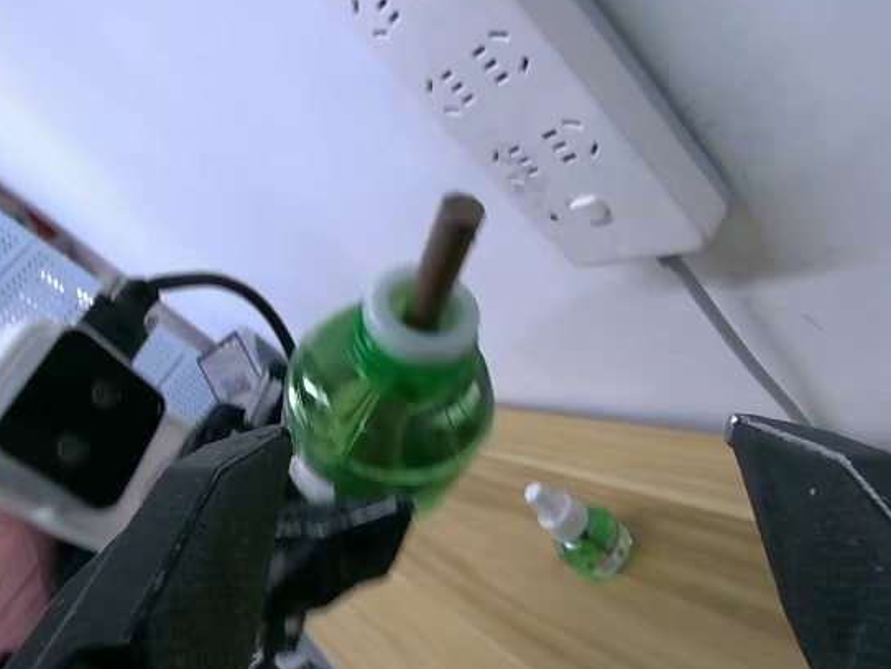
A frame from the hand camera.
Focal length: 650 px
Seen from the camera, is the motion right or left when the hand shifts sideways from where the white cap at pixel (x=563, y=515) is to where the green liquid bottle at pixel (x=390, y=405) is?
left
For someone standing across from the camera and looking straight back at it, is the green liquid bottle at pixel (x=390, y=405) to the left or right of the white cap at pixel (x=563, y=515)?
right
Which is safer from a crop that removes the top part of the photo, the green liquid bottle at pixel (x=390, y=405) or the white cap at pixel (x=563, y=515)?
the white cap
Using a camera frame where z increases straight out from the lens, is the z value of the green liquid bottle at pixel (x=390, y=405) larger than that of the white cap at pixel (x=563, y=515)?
no
